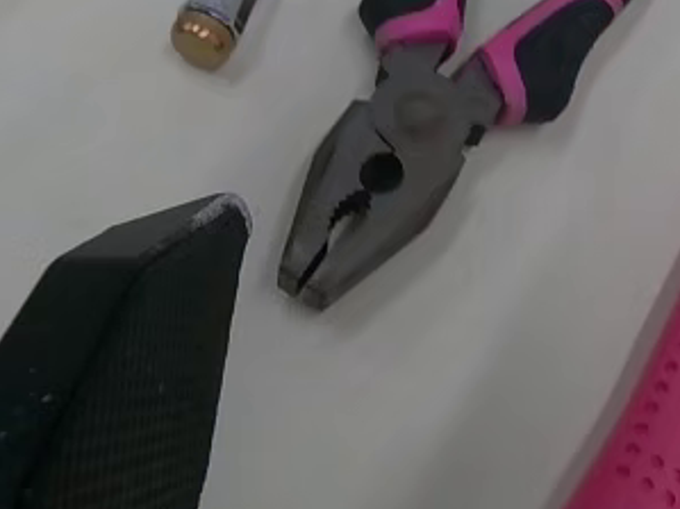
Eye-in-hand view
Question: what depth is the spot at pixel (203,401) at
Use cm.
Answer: 9.3

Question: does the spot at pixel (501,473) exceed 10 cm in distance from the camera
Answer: Yes

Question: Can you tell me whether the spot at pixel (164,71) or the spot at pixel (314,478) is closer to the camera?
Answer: spot at pixel (314,478)

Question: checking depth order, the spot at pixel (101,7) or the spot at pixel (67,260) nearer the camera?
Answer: spot at pixel (67,260)

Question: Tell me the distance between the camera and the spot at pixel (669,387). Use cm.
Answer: 16.0

